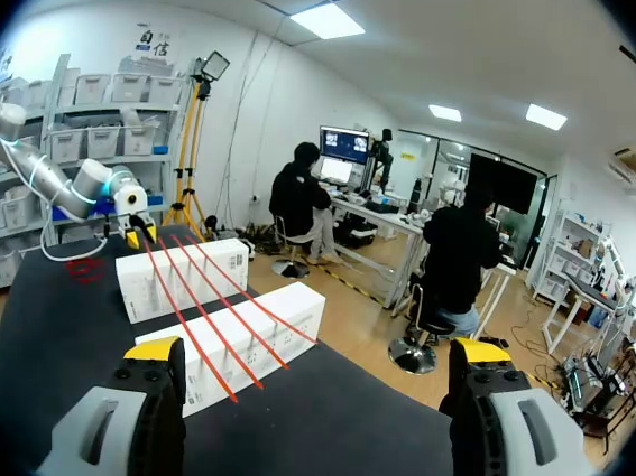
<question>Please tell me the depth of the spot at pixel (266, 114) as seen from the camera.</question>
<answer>Close to 268.5 centimetres.</answer>
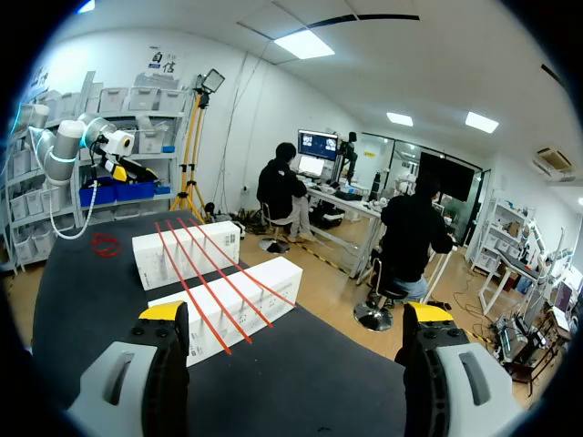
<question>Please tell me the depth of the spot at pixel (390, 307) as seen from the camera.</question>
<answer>Close to 146.0 centimetres.</answer>
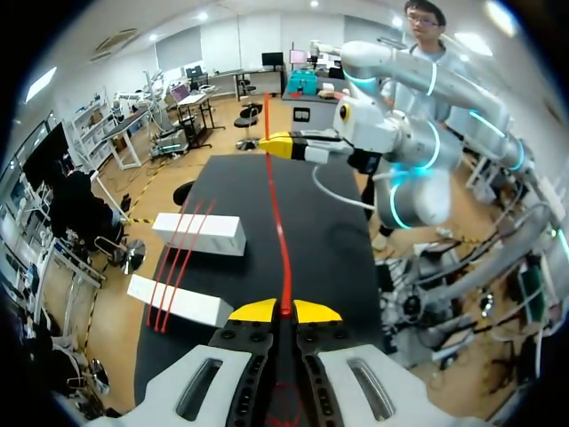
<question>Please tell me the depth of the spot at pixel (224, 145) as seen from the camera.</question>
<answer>Close to 244.4 centimetres.</answer>
